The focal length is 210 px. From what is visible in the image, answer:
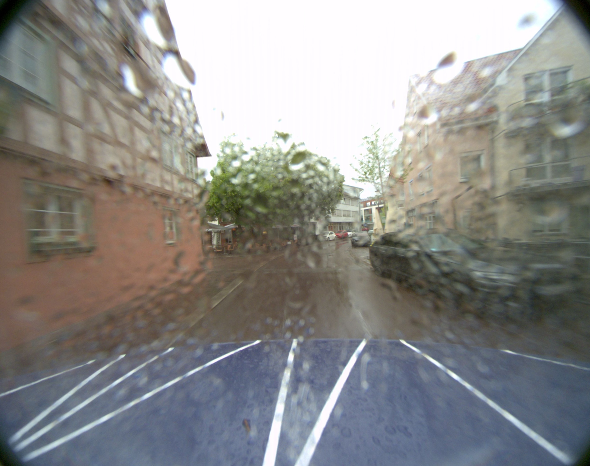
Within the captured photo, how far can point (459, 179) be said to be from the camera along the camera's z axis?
1014 centimetres

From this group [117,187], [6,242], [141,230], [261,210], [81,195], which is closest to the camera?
[6,242]

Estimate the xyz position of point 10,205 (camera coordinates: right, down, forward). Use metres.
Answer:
(-4.23, -0.44, 3.07)

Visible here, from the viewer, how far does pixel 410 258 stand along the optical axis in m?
4.83

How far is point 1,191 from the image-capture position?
299cm

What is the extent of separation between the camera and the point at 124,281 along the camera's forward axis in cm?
505

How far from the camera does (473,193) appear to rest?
10.0 metres

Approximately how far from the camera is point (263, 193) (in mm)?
15535

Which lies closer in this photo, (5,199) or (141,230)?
(5,199)

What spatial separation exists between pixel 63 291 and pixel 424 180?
16288 mm

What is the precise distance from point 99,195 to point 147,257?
2010mm

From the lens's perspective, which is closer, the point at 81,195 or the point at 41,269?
the point at 41,269

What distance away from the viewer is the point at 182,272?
7718mm

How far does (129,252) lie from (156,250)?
1.06m

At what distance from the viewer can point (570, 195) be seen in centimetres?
801

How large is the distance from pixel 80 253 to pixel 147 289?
222cm

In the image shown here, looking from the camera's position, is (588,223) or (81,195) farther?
(588,223)

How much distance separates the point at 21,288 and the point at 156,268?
3.14 metres

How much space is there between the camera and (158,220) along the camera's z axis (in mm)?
6461

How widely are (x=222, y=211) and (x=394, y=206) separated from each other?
22.0m

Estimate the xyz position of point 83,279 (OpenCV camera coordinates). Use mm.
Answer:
(-4192, 864, 4081)

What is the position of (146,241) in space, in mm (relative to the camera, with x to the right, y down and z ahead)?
(-4268, 162, 5918)

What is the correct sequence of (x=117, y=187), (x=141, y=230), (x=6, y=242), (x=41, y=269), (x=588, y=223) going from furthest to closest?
(x=588, y=223)
(x=141, y=230)
(x=117, y=187)
(x=41, y=269)
(x=6, y=242)
